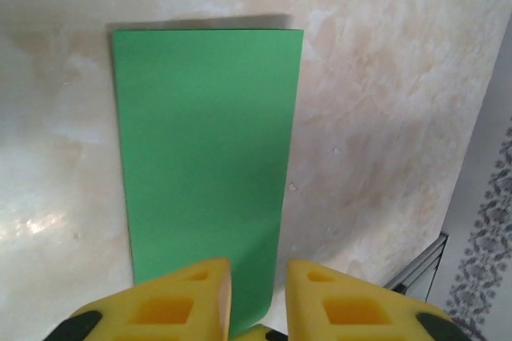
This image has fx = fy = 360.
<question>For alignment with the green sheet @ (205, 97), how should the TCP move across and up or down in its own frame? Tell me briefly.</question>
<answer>Move 24 mm left and 21 mm up.</answer>
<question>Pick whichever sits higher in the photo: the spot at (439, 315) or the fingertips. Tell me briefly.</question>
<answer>In the photo, the fingertips appear higher than the spot at (439, 315).</answer>
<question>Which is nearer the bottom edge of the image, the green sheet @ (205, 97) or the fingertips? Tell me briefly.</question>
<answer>The fingertips are closer to the bottom edge than the green sheet @ (205, 97).</answer>
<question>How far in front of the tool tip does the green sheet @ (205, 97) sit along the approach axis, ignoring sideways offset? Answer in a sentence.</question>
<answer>The approach depth from the fingertips to the green sheet @ (205, 97) is about 85 mm.</answer>
